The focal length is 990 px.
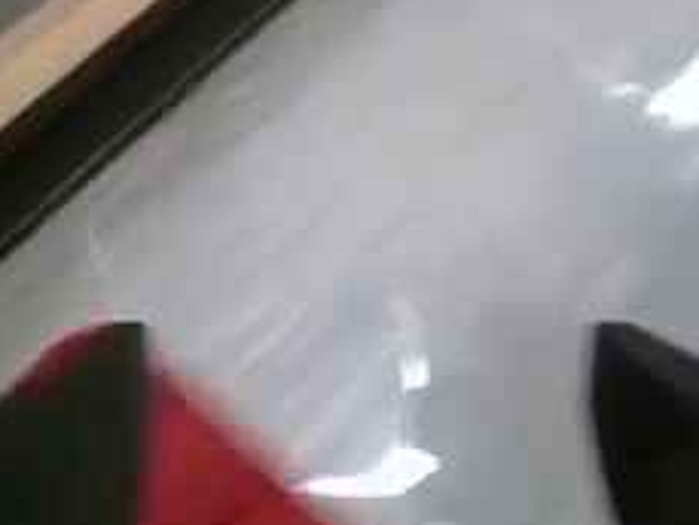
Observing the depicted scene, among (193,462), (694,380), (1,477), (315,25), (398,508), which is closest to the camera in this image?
(1,477)

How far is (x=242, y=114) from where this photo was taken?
262 mm

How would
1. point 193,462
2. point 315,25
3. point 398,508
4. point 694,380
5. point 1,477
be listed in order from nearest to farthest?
point 1,477 → point 694,380 → point 193,462 → point 398,508 → point 315,25

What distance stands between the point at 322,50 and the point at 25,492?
0.726 feet

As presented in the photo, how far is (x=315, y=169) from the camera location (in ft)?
0.867

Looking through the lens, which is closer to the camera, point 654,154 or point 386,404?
point 386,404

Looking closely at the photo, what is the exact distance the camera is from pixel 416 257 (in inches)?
10.49

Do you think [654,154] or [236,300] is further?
[654,154]

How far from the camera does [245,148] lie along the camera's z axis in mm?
260

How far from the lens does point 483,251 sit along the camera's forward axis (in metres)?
0.273

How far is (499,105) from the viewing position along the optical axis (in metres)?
0.288

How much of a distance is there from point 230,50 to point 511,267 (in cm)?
9.7

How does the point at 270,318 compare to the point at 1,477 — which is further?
the point at 270,318

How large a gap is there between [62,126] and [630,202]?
16.2 centimetres

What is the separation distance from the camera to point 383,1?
0.937 feet

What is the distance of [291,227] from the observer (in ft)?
0.845

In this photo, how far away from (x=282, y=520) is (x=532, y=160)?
6.32 inches

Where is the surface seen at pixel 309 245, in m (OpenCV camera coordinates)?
(-0.011, -0.005, 0.258)

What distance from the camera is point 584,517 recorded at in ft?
0.853

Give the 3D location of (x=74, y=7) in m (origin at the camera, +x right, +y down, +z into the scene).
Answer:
(-0.071, -0.065, 0.246)

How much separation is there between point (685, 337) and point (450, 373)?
0.073 metres

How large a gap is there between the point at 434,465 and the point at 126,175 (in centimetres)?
10.6

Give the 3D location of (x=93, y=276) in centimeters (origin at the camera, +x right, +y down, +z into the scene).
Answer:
(-6.3, 0.3, 23.9)
